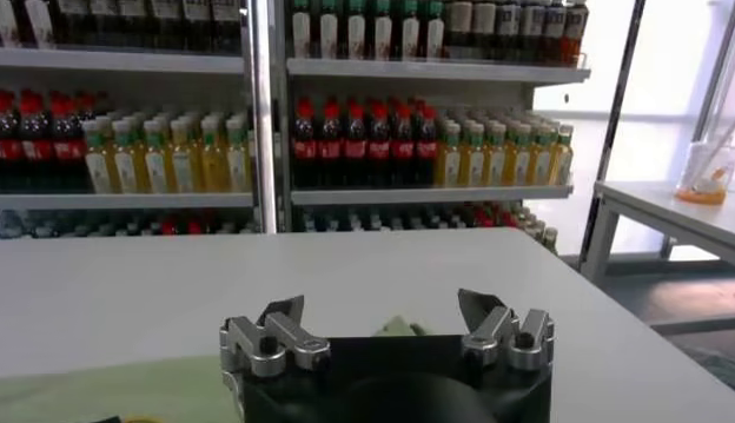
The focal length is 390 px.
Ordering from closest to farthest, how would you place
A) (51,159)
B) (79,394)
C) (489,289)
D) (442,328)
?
(79,394), (442,328), (489,289), (51,159)

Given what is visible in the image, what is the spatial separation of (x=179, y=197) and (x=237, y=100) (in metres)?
0.451

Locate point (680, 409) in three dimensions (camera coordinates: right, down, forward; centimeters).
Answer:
(27.2, 17.2, 32.6)

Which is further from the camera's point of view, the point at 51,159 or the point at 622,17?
the point at 622,17

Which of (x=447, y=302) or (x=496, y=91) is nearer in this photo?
(x=447, y=302)

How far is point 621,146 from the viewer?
6.137 ft

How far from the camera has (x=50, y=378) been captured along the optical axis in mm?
341

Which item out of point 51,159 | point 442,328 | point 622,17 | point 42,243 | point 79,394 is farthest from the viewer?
point 622,17

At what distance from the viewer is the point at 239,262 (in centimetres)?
56.0

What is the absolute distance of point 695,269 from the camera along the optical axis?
219.7cm

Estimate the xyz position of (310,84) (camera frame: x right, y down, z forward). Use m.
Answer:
(-0.197, -0.441, 1.346)

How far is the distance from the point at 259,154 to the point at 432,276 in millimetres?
607

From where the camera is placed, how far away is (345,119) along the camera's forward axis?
1.147 meters

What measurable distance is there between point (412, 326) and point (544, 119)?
1.115m

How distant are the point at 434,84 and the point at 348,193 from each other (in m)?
0.592

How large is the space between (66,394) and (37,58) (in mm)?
996

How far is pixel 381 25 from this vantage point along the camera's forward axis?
1.065m

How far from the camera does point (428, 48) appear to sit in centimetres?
110.2

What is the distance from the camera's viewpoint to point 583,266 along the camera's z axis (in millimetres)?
1162

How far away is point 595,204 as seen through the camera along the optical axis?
45.02 inches

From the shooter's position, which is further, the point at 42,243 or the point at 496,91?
the point at 496,91

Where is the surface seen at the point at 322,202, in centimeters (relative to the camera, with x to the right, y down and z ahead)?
(-13.2, -2.7, 113.9)

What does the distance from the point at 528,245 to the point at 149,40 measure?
3.447 ft
